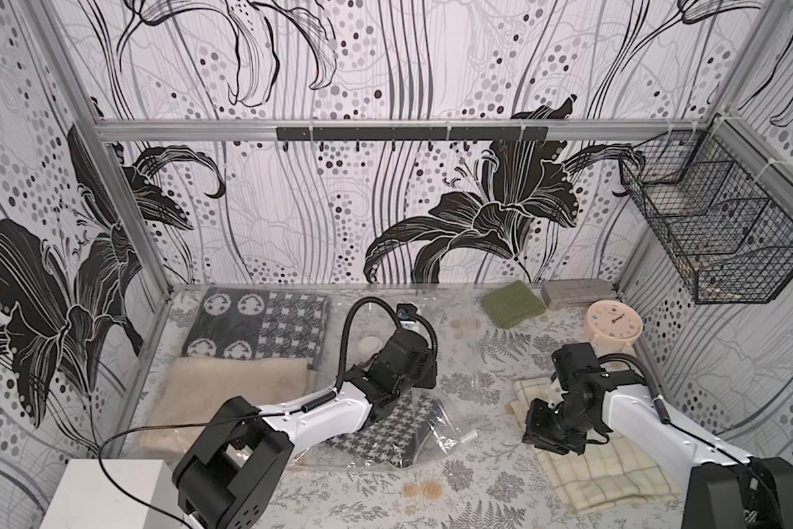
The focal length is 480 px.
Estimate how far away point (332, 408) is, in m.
0.610
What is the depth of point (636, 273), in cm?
120.6
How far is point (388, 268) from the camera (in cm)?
123.8
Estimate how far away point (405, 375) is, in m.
0.735
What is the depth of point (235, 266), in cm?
122.5
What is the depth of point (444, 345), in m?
1.120
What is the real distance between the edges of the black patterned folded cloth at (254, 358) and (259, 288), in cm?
18.1
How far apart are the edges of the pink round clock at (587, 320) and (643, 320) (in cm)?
12.8
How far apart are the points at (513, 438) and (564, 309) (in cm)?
39.3
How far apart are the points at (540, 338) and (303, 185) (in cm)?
64.4
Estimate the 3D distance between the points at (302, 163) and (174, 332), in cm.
50.0
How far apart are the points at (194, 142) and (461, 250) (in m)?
0.650
